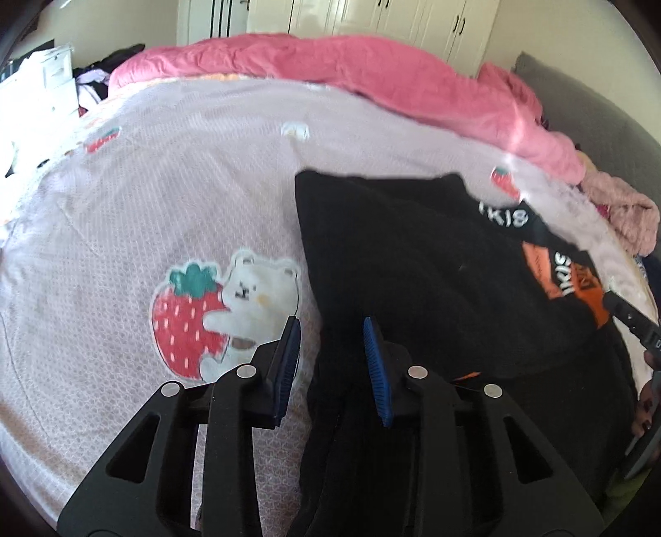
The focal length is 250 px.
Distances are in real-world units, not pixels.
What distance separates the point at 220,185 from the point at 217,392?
0.560 feet

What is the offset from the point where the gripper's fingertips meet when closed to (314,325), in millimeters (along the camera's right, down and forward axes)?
(-8, 0, 8)

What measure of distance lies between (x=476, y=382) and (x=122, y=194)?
0.298m

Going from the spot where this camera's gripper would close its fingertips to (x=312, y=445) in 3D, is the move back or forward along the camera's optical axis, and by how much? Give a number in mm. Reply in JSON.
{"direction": "back", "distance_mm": 42}

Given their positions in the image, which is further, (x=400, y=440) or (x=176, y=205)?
(x=176, y=205)

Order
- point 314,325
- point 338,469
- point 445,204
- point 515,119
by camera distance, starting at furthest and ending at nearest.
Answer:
1. point 515,119
2. point 445,204
3. point 314,325
4. point 338,469

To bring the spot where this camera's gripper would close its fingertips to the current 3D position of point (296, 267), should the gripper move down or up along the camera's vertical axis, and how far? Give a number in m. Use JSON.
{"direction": "up", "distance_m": 0.032}

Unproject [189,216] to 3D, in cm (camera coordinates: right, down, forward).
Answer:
(-10.2, -3.4, 16.3)

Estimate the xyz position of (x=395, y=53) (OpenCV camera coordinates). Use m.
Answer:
(0.129, -0.413, 0.360)

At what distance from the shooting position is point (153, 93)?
1.002 feet

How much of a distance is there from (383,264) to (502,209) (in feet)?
0.691

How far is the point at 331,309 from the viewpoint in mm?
130

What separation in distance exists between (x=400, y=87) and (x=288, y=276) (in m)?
0.418

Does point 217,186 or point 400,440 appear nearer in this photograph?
point 400,440

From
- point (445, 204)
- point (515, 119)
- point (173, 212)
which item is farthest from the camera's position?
point (515, 119)

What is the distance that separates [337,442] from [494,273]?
0.516 feet

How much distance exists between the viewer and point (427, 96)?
0.358m

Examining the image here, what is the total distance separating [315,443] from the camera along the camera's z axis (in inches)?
3.52

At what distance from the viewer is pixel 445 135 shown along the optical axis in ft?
1.166

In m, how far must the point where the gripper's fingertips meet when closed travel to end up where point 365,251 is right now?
0.047

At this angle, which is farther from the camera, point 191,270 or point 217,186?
point 217,186

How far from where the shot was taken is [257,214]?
0.583 feet

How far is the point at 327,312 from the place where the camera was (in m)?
0.131

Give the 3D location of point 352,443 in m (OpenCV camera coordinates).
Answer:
(0.009, 0.076, 0.087)

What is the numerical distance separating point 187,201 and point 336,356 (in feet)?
0.509

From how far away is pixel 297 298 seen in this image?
146 mm

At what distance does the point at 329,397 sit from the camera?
104mm
